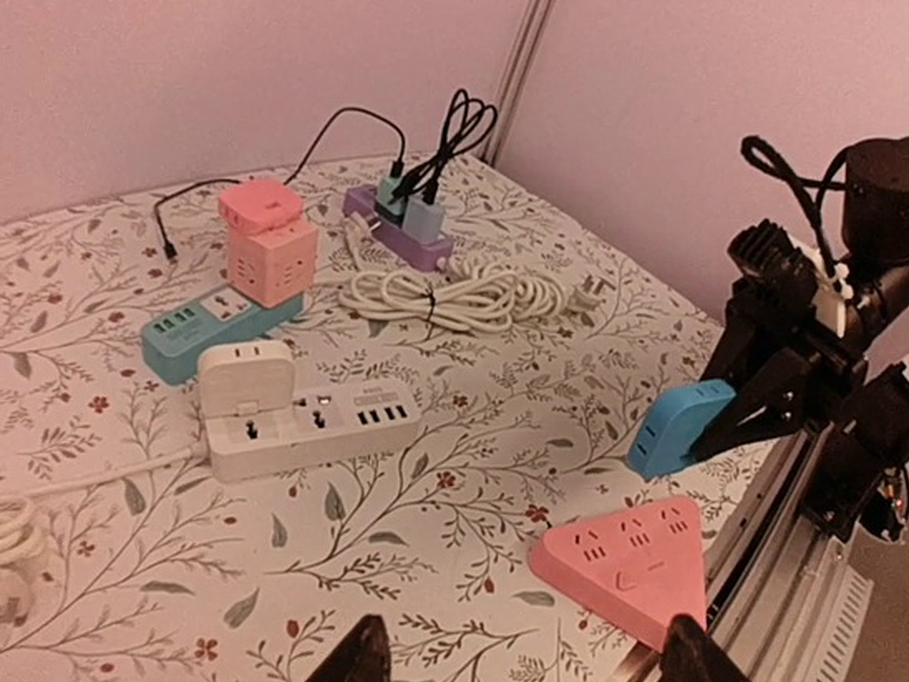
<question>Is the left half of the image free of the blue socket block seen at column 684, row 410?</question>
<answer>yes</answer>
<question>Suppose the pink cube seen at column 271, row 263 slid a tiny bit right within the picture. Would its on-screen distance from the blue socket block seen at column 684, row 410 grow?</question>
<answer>no</answer>
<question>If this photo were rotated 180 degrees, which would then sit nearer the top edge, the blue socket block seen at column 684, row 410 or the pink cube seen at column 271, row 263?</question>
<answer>the blue socket block</answer>
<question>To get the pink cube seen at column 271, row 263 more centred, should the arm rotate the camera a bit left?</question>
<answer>yes</answer>
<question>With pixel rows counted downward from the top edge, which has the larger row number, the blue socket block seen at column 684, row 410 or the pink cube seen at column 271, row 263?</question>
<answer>the blue socket block</answer>
